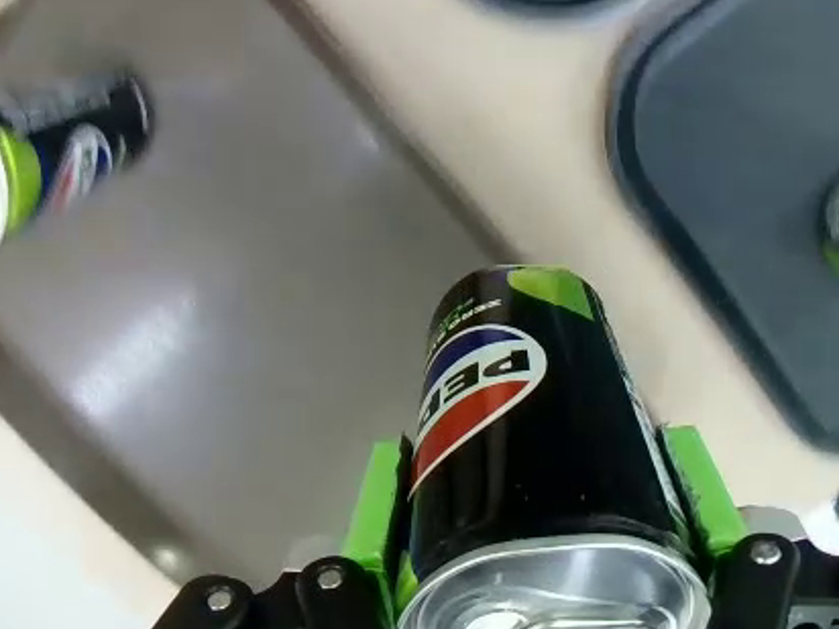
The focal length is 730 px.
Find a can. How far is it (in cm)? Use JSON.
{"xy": [561, 597], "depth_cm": 9.9}
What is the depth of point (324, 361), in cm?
35.1
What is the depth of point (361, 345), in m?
0.35
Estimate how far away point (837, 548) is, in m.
0.60
